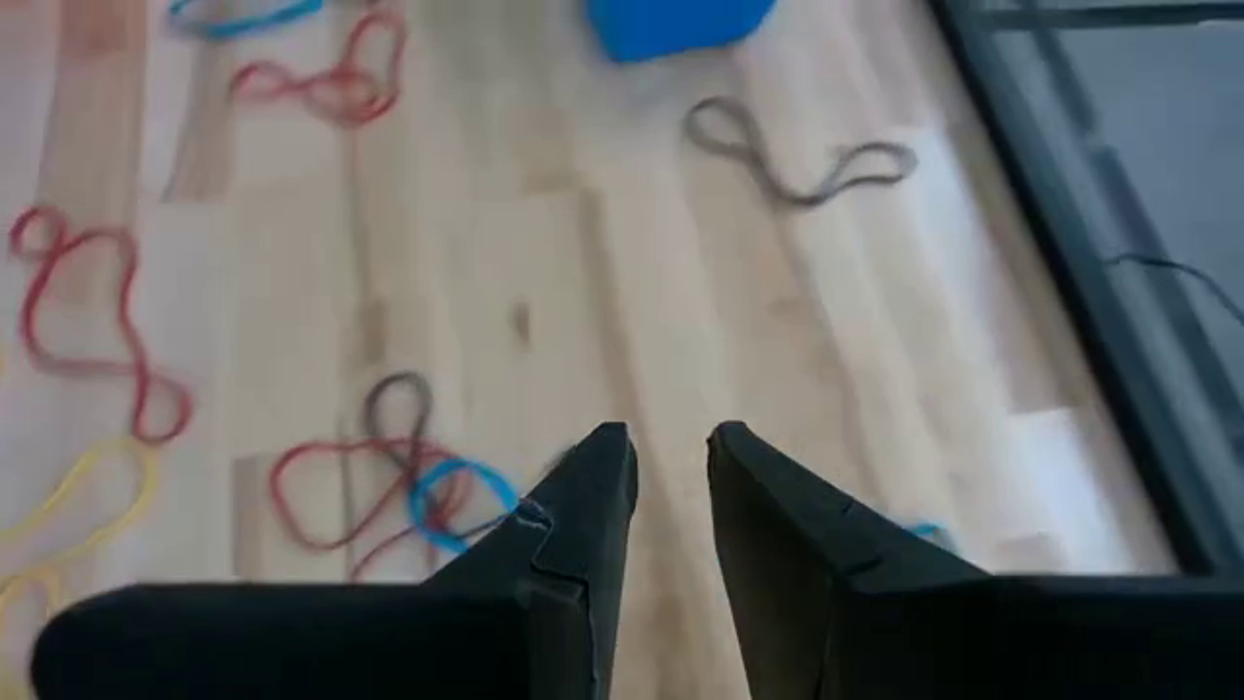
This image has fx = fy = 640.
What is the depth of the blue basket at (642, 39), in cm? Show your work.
Real size: about 8.9 cm
Edges: (597, 31), (751, 31)
Apparent size = 751 - 597 = 154 px
Depth = focal length * real size / apparent size = 640 * 8.9 / 154 = 37.0 cm
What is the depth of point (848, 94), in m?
0.36
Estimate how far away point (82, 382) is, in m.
0.27
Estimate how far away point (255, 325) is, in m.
0.28
